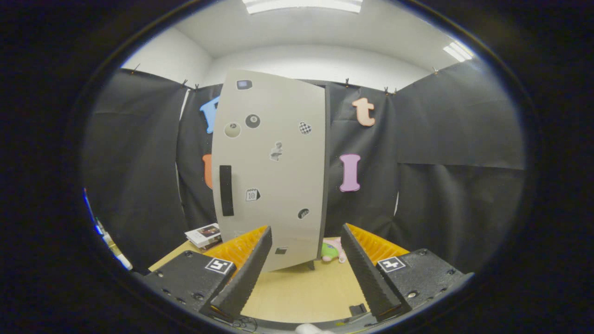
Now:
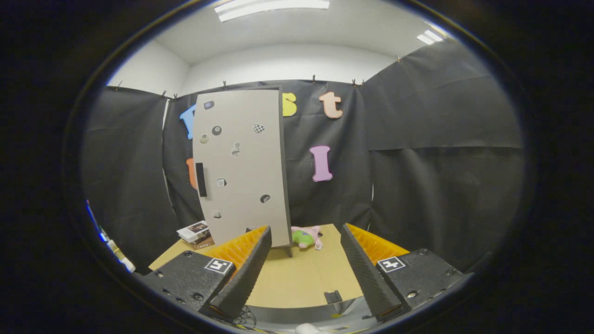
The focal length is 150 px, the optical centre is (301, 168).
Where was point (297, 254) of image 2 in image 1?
[319, 267]
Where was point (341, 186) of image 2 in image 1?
[367, 198]
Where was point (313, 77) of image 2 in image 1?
[347, 80]
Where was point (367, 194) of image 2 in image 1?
[390, 207]
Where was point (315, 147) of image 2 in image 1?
[345, 155]
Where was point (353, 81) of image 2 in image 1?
[386, 89]
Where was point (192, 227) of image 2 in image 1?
[203, 229]
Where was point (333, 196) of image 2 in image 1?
[357, 207]
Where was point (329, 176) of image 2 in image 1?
[357, 187]
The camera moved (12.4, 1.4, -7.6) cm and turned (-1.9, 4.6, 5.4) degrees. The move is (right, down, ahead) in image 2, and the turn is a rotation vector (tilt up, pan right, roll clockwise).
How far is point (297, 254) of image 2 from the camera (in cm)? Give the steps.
Same point in image 1: (319, 267)
Lens distortion: too large to triangulate
Depth ~ 71.0 cm
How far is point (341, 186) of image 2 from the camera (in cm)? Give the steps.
Same point in image 1: (367, 198)
Lens distortion: too large to triangulate
Depth ~ 123.8 cm
